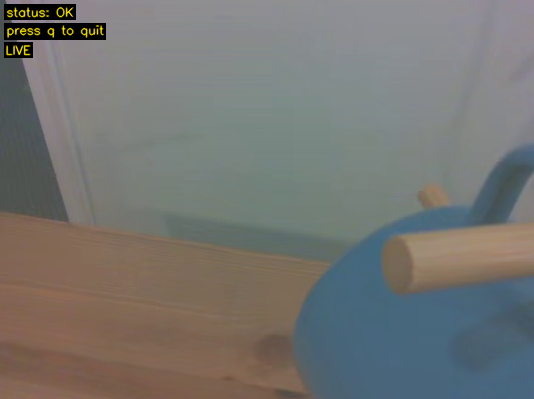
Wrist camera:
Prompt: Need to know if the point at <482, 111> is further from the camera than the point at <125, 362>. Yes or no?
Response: Yes

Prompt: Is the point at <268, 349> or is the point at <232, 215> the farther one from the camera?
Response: The point at <232, 215>

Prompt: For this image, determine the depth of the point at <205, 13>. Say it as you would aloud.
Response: Sixty-seven centimetres

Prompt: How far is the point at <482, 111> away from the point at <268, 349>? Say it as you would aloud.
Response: Forty-three centimetres

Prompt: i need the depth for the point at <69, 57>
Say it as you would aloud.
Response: Seventy-five centimetres

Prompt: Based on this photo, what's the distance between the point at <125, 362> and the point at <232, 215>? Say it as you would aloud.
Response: Forty-seven centimetres

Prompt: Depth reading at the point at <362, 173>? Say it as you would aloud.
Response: Eighty centimetres

